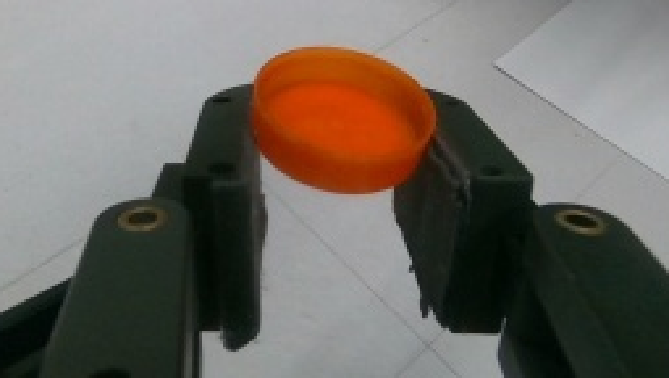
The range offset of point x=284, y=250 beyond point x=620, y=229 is 0.09 m.
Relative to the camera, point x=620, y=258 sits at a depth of 0.07 m.
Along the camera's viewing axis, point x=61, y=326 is 0.06 m out.
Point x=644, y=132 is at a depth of 0.21 m.
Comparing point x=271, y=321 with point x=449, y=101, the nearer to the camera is point x=449, y=101.
